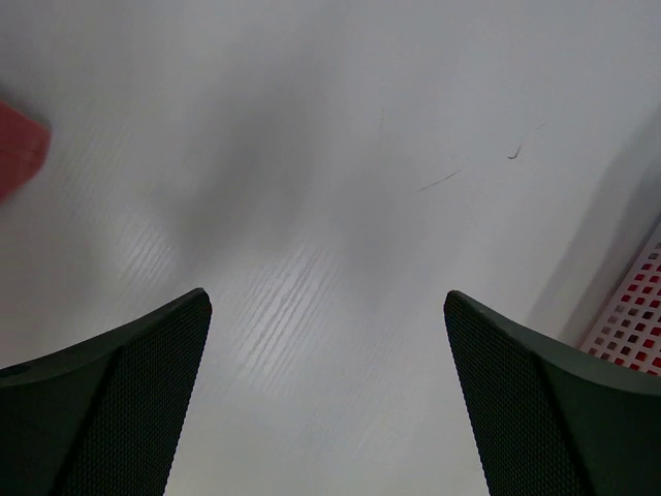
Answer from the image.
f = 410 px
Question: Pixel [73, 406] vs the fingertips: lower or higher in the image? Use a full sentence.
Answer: In the image, pixel [73, 406] appears lower than the fingertips.

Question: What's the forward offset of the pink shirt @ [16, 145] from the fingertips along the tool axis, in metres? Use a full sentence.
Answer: Along the tool axis, the pink shirt @ [16, 145] sits beyond the tool tip by 0.084 metres.

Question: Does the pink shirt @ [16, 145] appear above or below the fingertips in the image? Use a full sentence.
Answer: The pink shirt @ [16, 145] appears above the fingertips in the image.

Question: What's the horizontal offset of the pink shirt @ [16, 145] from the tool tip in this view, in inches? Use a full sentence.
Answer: Laterally, the pink shirt @ [16, 145] lies away from the gripper tips by 6.1 inches left.

